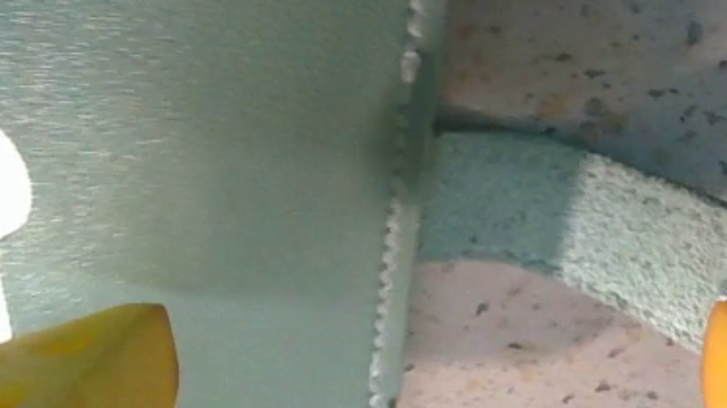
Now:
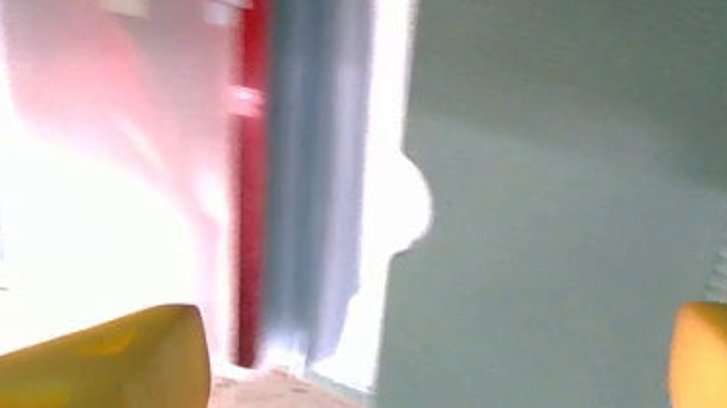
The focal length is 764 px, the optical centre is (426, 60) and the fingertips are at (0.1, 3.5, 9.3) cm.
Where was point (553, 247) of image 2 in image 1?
[189, 204]
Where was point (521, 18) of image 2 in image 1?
out of view
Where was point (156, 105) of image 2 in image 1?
out of view
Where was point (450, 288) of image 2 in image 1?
[82, 271]
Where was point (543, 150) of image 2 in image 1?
[148, 82]
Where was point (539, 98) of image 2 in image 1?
[127, 12]
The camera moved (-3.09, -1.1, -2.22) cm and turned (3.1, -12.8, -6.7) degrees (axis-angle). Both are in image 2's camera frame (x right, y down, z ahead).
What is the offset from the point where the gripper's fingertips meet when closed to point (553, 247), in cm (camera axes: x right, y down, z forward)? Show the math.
Match in image 1: (189, 204)
Lens distortion: small
With the camera's turn undone = (189, 204) rotated by (-3.1, 12.8, 6.7) degrees = (348, 222)
Parallax in x = 348 - 553 = -205 px
Pixels from centre = 348 - 426 = -78 px
Depth = (focal length * move right - pixels from centre * move ahead) / parallax = (764 * (-3.09) - (-78) * (-2.22)) / (-205) = (-2360.76 - 173.16) / (-205) = -2533.92 / (-205) = 12.4 cm
Right of the camera = (x - centre x) * depth / focal length = (553 - 426) * 12.4 / 764 = 2.1 cm
Down from the camera = (y - centre y) * depth / focal length = (247 - 60) * 12.4 / 764 = 3.0 cm
From the fingertips = (right, down, depth) - fingertips = (2.1, 3.0, 12.4) - (0.1, 3.5, 9.3) = (2.0, -0.5, 3.1) cm
Between the fingers? no
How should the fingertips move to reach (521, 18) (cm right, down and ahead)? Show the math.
Match in image 1: out of view, so can't triangulate
Depth: about 11.6 cm
Right of the camera = (x - centre x) * depth / focal length = (521 - 426) * 11.6 / 764 = 1.4 cm
Down from the camera = (y - centre y) * depth / focal length = (18 - 60) * 11.6 / 764 = -0.6 cm
From the fingertips = (right, down, depth) - fingertips = (1.4, -0.6, 11.6) - (0.1, 3.5, 9.3) = (1.3, -4.1, 2.3) cm
Between the fingers? no
